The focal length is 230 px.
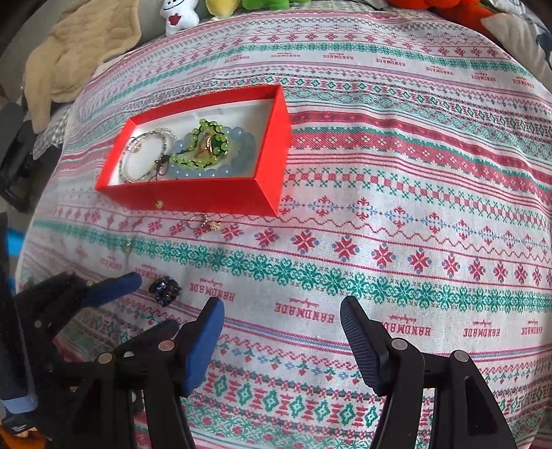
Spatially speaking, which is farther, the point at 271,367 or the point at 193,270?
the point at 193,270

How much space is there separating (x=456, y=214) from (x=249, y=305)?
7.10 inches

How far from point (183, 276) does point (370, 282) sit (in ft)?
0.48

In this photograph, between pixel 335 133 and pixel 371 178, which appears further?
pixel 335 133

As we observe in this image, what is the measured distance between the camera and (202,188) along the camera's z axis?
5.82 inches

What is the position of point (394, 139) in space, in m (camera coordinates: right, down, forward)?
(0.103, -0.077, 0.171)

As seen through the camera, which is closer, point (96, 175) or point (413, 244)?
point (413, 244)

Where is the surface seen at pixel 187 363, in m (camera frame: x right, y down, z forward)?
(-0.031, 0.047, 0.063)

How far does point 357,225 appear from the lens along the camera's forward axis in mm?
154

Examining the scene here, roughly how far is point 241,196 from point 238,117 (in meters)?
0.07

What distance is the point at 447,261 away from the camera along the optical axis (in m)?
0.13

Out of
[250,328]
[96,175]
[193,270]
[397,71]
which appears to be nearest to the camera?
[250,328]

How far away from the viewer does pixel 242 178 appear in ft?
0.43

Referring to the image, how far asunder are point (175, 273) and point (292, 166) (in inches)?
5.33

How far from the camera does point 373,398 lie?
11.0cm

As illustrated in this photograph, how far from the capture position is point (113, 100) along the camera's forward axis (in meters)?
0.35

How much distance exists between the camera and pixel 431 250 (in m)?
0.14

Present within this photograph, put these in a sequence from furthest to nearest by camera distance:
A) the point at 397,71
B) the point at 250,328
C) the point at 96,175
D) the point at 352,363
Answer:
the point at 96,175 > the point at 397,71 > the point at 250,328 > the point at 352,363

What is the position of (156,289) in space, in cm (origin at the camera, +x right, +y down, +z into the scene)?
(-9.8, 5.1, 16.1)

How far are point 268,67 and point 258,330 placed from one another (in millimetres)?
296

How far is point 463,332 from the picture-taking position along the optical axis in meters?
0.11

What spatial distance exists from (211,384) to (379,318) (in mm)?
128

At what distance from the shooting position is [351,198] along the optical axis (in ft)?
0.54
